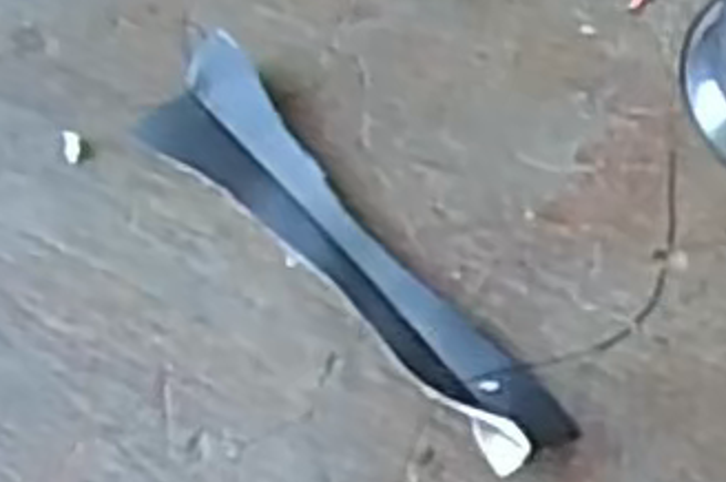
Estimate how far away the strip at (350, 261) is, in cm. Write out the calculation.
Edge pixels: (187, 67), (566, 446)
True size ≈ 16.1 cm
Size in pixels = √((566 − 187)² + (446 − 67)²) = 536 px
Focal length ≈ 1470 px
Depth = focal length × true size ÷ size in pixels = 1470 × 16.1 ÷ 536 = 44.2 cm
